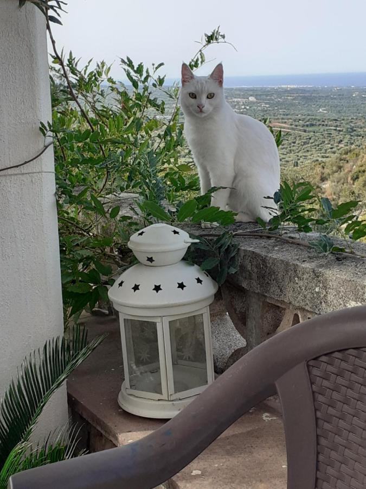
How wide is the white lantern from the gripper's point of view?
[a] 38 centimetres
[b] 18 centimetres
[b]
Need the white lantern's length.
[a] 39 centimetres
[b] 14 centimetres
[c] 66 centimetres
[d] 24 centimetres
[a]
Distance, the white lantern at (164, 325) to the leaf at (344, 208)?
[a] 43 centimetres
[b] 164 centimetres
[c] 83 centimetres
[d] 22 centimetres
[a]
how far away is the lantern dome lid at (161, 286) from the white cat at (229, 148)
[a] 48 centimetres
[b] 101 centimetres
[a]
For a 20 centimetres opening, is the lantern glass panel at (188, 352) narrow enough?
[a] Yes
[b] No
[a]
